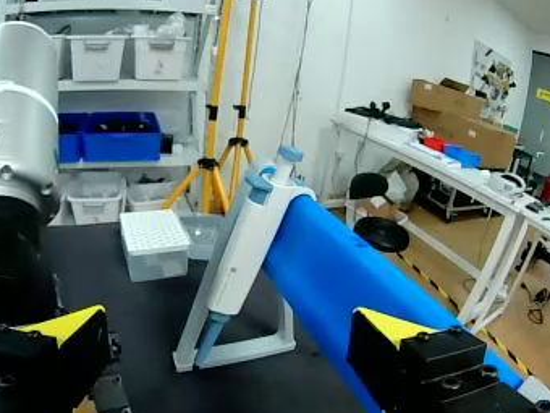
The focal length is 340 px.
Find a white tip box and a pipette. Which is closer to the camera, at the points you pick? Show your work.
White tip box: at (152, 243), depth ~ 53.8 cm
Pipette: at (249, 234), depth ~ 24.8 cm
Depths: 24.8 < 53.8
Answer: pipette
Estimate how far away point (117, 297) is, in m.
0.498
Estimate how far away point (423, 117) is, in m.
2.888
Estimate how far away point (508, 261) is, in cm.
120.4
